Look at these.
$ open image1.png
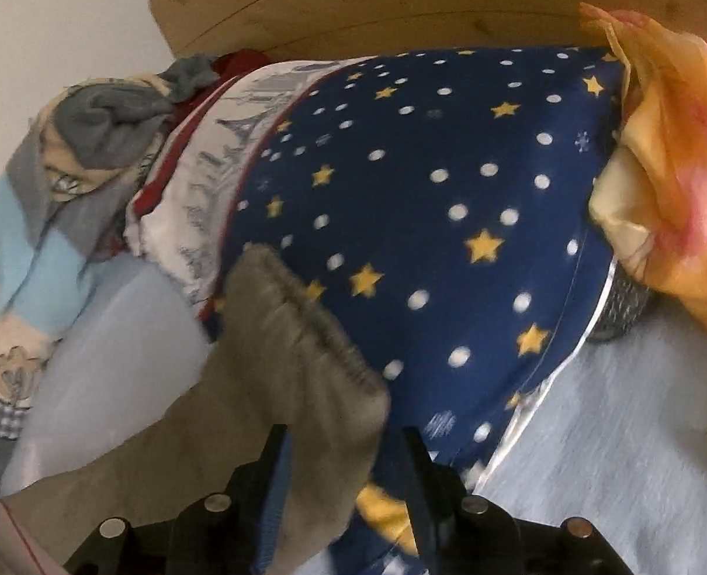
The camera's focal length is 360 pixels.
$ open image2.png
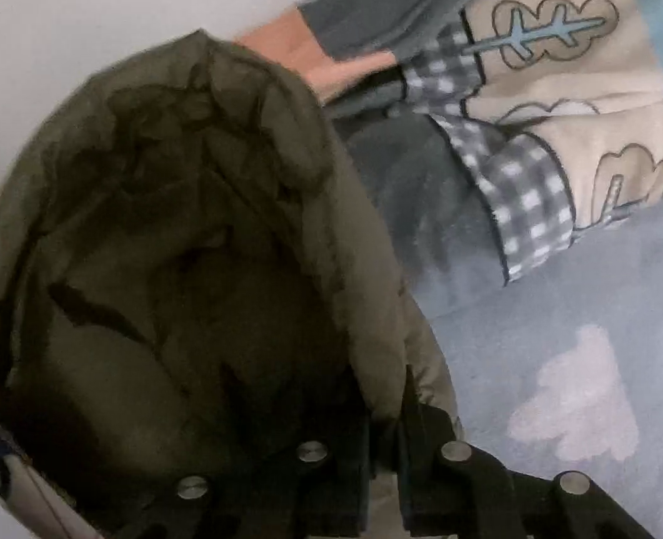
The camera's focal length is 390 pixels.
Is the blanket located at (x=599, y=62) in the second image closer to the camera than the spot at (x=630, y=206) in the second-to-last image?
no
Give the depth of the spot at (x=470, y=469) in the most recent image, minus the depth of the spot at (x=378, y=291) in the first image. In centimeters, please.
-10.6
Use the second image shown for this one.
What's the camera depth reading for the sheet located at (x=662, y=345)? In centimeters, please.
17.9
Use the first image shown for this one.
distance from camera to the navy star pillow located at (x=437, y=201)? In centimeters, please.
17.0
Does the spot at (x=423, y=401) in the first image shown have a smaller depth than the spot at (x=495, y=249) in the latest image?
yes
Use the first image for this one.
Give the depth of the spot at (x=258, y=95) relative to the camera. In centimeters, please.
35.4
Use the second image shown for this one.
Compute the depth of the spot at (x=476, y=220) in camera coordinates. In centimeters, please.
20.5
